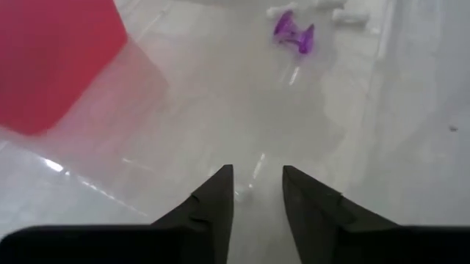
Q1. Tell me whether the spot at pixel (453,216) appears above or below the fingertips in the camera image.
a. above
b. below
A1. b.

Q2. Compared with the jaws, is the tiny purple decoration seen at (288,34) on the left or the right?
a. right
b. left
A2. a.

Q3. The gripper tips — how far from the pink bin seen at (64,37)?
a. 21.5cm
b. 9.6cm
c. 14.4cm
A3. c.

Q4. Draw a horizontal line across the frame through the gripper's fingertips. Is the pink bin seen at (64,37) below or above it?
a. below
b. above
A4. b.

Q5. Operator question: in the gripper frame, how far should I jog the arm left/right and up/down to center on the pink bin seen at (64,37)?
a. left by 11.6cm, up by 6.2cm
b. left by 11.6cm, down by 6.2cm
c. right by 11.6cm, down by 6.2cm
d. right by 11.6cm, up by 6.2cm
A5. a.

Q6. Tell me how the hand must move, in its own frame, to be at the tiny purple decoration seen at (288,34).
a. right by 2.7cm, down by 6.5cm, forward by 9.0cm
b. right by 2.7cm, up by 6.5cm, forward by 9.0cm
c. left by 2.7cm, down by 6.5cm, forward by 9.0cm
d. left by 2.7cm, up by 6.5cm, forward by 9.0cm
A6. b.

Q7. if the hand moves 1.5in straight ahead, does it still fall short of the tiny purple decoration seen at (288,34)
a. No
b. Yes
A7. b.

